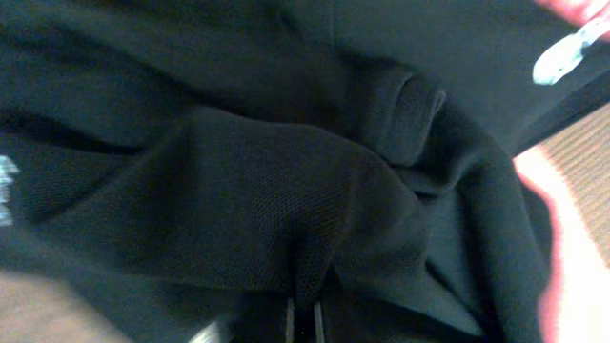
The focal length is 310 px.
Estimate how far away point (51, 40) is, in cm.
14.6
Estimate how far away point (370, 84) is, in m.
0.161
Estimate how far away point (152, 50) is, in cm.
14.9
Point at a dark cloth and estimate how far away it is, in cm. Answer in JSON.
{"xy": [193, 201], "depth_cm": 12.9}
